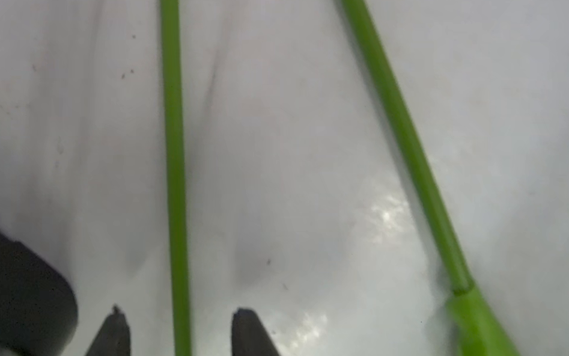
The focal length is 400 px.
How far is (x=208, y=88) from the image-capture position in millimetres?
99

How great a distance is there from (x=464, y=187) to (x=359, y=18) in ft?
0.152

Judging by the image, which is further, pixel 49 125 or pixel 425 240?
pixel 425 240

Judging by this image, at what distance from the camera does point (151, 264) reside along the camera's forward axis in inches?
4.29

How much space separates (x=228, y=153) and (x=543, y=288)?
0.082 m

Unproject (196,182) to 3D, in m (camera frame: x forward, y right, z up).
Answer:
(0.105, -0.023, -0.001)

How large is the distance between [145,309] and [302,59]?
7.5 centimetres

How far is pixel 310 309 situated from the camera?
4.67 inches

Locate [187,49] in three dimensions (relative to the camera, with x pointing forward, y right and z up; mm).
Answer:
(95, -24, 30)

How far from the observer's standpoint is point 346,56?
0.333 ft

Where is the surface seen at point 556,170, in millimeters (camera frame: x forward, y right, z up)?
(116, 61, 4)

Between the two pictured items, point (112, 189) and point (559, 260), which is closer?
point (112, 189)

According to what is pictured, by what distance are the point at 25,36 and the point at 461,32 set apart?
107 millimetres

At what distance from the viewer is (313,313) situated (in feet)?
0.390

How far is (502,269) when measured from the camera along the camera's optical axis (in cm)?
12.1

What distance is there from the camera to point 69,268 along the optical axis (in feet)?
0.346

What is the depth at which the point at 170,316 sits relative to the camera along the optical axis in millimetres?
114

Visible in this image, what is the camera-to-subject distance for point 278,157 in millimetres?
106
